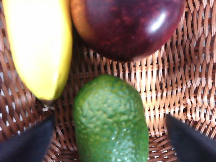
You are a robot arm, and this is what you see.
> Along the viewing direction, how far away is the wicker basket at pixel (175, 84)? In cm, please.
~15.3 centimeters.
> How far is the dark purple-red fruit at pixel (128, 27) from me, looking through this camera? In cm, please.
~7.9 centimeters.
> camera to the banana at pixel (40, 47) distance pls
In cm, please.
~9.7 centimeters.
> Estimate the distance between the camera and the avocado at pixel (110, 121). In cm, please.
~9.2 centimeters.
> What is the depth value of the point at (13, 44)? In cm, please.
~9.2 centimeters.
